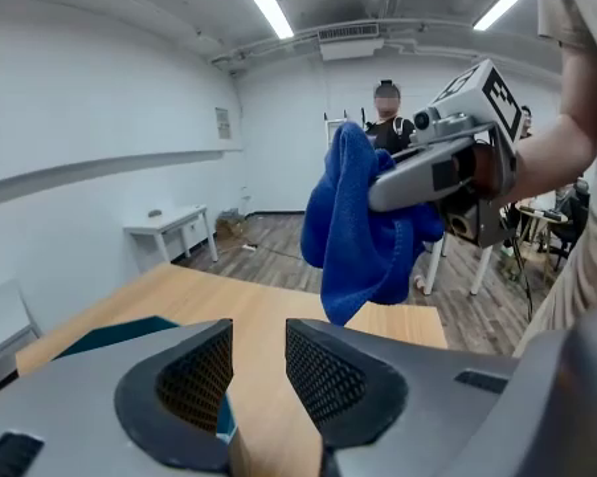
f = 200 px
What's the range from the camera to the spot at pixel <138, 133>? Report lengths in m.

1.63 m

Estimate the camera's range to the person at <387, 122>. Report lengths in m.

1.24 m

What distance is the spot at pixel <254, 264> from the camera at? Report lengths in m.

2.49 m

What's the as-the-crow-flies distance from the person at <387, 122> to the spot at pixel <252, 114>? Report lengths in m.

3.36 m

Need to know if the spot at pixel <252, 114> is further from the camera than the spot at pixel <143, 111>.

Yes

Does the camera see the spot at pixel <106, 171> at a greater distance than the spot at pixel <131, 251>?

No

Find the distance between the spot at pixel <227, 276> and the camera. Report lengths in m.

2.24 m

